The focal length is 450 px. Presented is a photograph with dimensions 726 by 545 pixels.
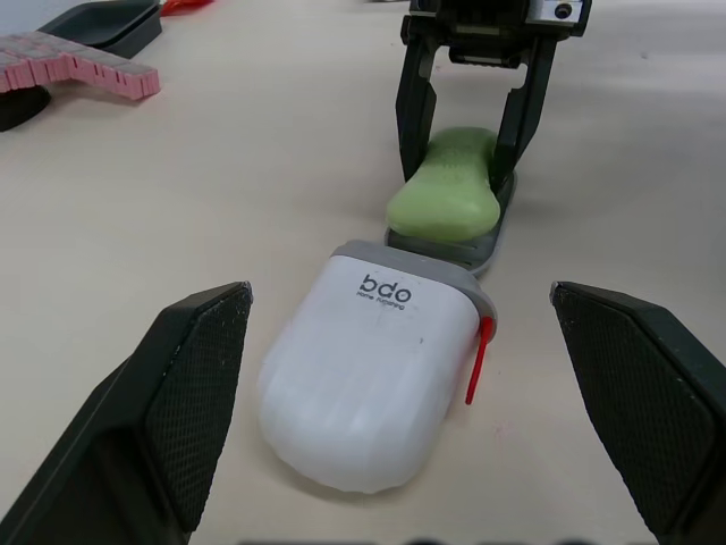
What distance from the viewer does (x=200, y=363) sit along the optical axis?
0.073 metres

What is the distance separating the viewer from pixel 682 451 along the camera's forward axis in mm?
61

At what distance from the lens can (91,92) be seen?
1.338 feet

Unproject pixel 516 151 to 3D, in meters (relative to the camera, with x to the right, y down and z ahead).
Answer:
(0.066, -0.052, 0.194)

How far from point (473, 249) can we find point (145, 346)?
0.152 m

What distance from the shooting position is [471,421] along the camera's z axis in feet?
0.500

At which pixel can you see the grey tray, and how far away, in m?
(487, 245), 0.197 m

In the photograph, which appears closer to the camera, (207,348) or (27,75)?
(207,348)

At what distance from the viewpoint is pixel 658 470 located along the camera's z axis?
66 millimetres

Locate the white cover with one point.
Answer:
[363, 375]

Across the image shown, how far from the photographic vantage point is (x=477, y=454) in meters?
0.143

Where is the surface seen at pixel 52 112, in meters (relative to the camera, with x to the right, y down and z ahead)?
(-0.269, -0.135, 0.380)

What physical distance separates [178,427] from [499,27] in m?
0.209

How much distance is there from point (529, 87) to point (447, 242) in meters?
0.075

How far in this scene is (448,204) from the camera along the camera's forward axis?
0.187m

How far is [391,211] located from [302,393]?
0.093 metres

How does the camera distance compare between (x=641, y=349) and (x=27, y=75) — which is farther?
(x=27, y=75)

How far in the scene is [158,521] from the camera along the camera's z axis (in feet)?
0.207

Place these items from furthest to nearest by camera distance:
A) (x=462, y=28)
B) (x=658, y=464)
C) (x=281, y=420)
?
(x=462, y=28), (x=281, y=420), (x=658, y=464)
